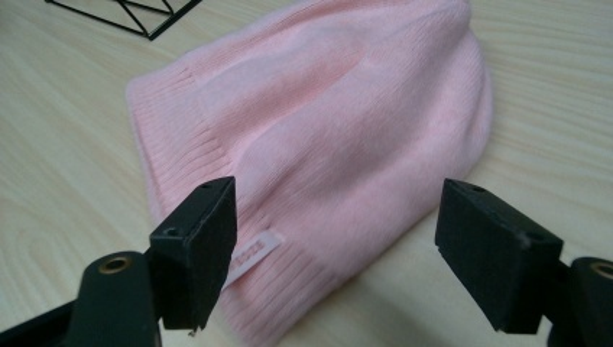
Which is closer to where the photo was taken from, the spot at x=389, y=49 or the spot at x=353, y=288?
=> spot at x=353, y=288
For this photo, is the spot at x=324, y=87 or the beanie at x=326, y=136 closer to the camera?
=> beanie at x=326, y=136
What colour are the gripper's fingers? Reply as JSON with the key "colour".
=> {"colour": "black"}
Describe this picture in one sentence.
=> A pink knitted item that looks like a beanie lies on a pale wood-grain surface between two black gripper fingers, with part of a black wire object at the top left.
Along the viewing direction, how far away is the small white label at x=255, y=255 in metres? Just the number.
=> 0.134
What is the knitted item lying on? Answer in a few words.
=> A light wood-grain surface
